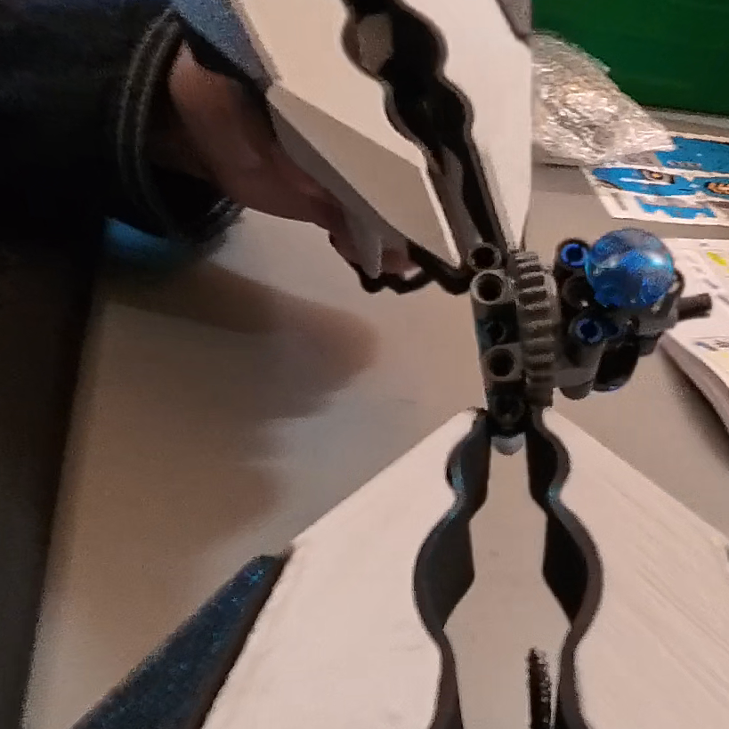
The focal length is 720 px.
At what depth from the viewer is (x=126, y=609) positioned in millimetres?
234

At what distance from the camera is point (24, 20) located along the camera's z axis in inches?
12.18

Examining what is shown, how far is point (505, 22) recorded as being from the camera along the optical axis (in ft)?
0.63

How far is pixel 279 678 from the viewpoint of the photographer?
0.08m

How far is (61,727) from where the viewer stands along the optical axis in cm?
20.7

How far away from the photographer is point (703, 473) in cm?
29.3

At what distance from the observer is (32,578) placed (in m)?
0.23
